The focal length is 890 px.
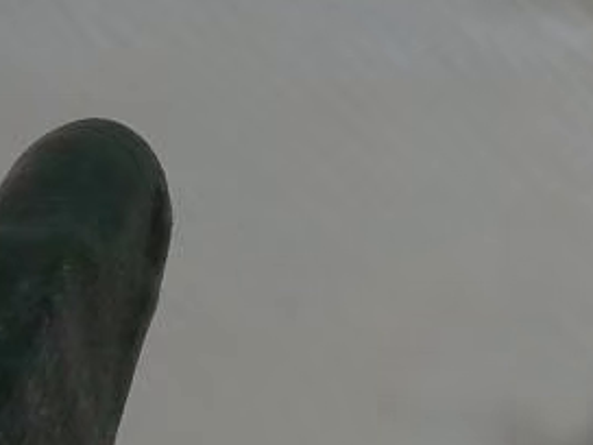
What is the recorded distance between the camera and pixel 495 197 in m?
0.199

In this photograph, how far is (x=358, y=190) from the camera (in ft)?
0.610

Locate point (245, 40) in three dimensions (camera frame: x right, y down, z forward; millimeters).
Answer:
(-9, -33, 158)

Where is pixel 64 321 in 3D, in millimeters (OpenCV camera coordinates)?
(-18, 8, 72)

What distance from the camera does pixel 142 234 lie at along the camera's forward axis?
0.306ft

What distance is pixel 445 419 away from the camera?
240 mm

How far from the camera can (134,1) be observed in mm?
148

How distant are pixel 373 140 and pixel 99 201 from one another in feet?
0.333

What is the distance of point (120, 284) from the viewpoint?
0.086 m

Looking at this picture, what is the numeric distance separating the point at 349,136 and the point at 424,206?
28 millimetres

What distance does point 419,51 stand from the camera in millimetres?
170

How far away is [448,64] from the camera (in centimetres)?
17.4

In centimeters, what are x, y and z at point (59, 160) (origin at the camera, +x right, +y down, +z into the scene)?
(-2.3, -0.6, 9.1)

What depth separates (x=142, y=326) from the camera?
9.6 centimetres
